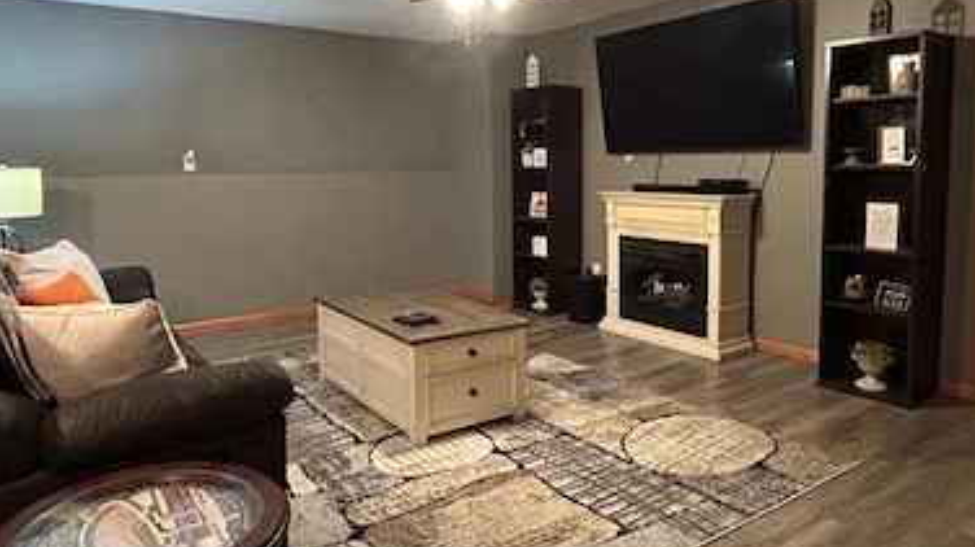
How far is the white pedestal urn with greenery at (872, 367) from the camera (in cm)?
346.5
